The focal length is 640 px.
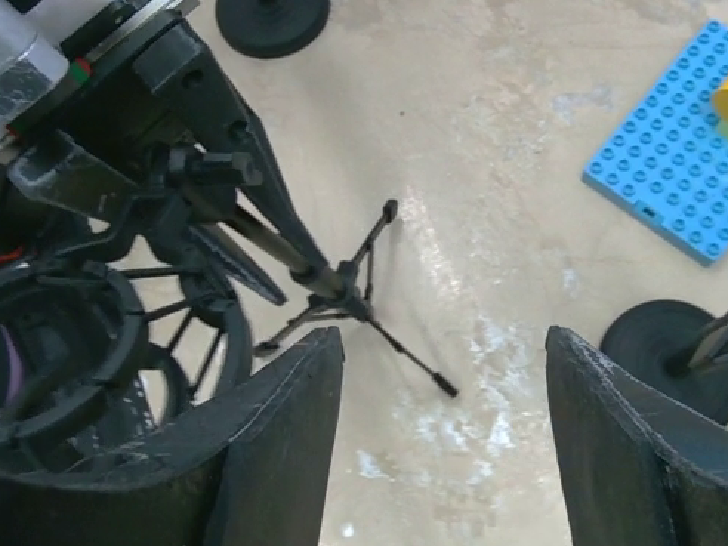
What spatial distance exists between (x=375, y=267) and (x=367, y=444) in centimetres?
14.2

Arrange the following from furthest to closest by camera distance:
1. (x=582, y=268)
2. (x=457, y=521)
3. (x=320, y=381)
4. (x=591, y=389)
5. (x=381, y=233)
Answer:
(x=381, y=233)
(x=582, y=268)
(x=457, y=521)
(x=320, y=381)
(x=591, y=389)

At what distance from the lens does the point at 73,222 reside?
1.944 ft

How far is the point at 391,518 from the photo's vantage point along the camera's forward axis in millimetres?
477

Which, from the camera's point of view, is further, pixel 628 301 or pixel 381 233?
pixel 381 233

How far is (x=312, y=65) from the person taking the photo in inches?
23.93

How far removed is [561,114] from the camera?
0.548 m

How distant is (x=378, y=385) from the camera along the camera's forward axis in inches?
20.01

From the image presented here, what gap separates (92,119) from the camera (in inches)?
8.48

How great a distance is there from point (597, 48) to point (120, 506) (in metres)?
0.599

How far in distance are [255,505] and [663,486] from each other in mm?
53

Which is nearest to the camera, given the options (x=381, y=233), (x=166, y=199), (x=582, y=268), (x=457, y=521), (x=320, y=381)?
(x=320, y=381)

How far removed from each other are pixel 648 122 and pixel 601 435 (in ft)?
1.590

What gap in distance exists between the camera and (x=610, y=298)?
0.493 metres

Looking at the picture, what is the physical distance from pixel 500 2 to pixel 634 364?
36.0 centimetres

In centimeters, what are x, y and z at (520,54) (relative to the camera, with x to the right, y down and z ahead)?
(14.3, -20.1, 57.4)

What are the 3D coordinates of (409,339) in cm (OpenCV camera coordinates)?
(3.7, 5.3, 51.5)

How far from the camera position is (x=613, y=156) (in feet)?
1.665

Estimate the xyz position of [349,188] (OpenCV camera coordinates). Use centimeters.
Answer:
(-1.1, -7.3, 56.3)

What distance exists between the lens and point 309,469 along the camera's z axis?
0.118 m

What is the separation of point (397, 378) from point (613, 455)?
0.419 meters

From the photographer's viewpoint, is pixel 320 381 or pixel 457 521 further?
pixel 457 521

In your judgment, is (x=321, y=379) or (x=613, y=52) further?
(x=613, y=52)
